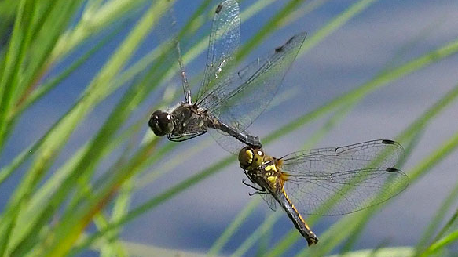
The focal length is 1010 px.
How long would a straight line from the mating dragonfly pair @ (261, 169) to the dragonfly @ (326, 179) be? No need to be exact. Straight line: 2 cm.
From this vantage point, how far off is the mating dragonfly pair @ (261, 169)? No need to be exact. 19 cm from the camera.
